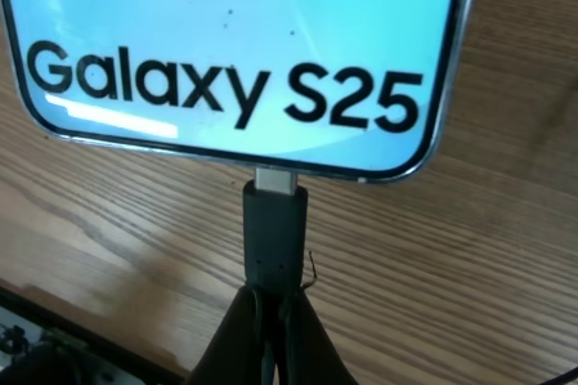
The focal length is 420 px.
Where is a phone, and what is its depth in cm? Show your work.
Pixel: (243, 43)
Edges: (12, 51), (458, 51)
Span in the image = 458 - 12 = 446 px
Physical span ≈ 6.7 cm
Depth = focal length * physical span / span in the image = 420 * 6.7 / 446 = 6.3 cm
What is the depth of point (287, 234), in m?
0.084
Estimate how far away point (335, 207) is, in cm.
32.8
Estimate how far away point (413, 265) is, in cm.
31.5
